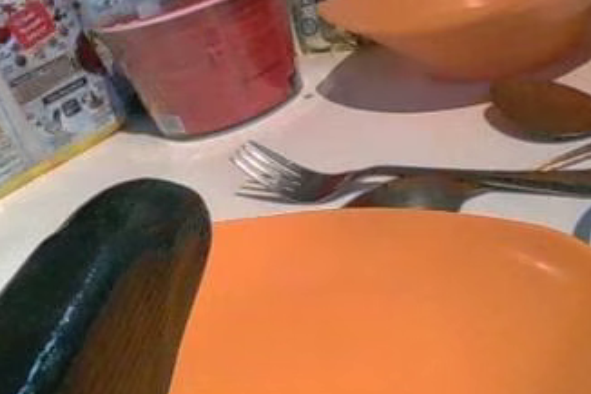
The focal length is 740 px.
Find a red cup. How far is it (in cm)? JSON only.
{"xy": [211, 64], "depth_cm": 43.2}
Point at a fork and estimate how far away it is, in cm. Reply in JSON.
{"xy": [274, 177], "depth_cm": 35.5}
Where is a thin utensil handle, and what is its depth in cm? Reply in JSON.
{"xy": [581, 182], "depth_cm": 29.1}
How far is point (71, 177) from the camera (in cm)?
46.1
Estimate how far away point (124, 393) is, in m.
0.075
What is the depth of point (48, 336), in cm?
6.4
